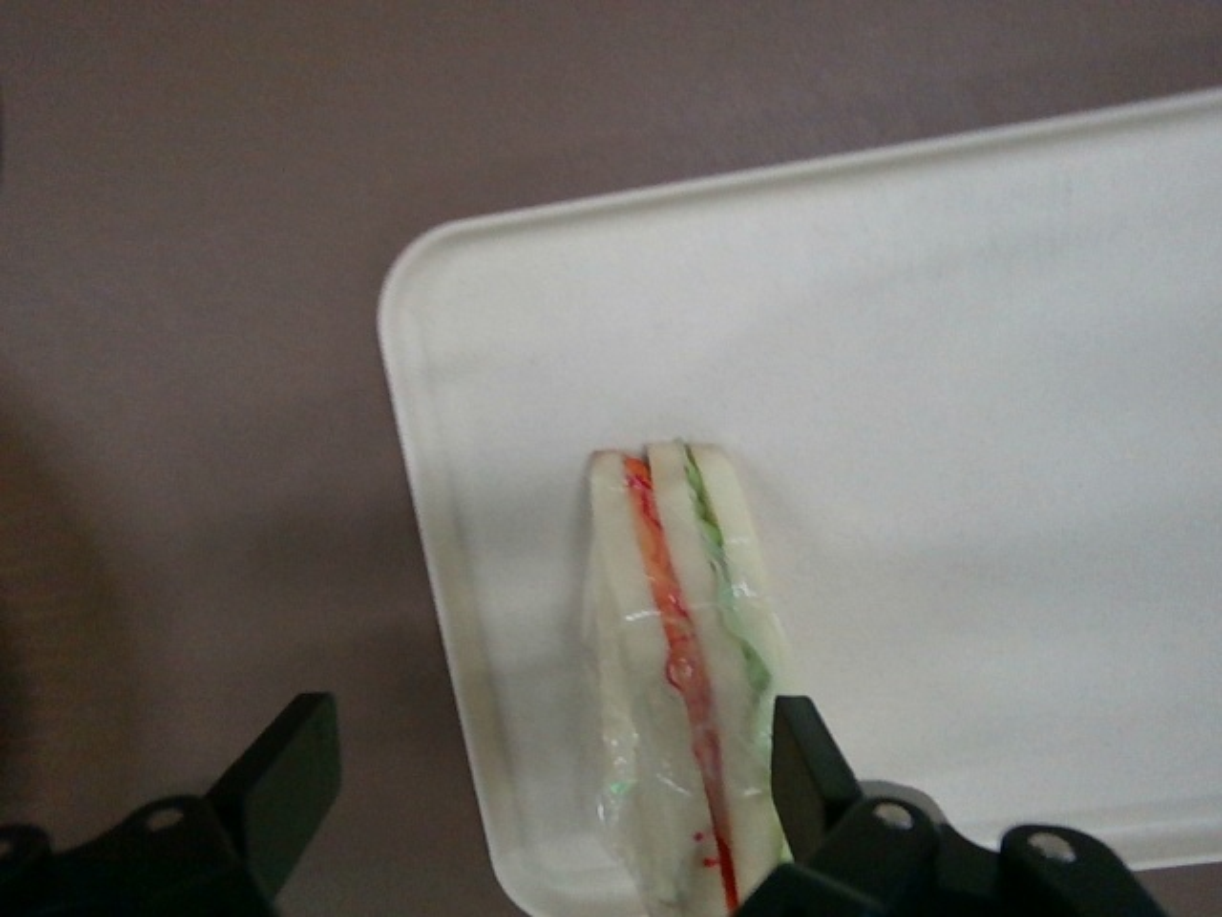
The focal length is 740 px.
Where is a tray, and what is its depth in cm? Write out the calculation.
Location: (953, 480)
Edges: (794, 165), (864, 778)
Apparent size = √((864 − 794)² + (778 − 165)²) = 617 px
Real size ≈ 22.2 cm
Distance from the camera = focal length × real size / apparent size = 740 × 22.2 / 617 = 26.6 cm
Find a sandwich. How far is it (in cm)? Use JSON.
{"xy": [678, 652], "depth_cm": 22.0}
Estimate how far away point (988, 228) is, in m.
0.243
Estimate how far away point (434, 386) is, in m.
0.258
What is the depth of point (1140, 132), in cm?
23.7
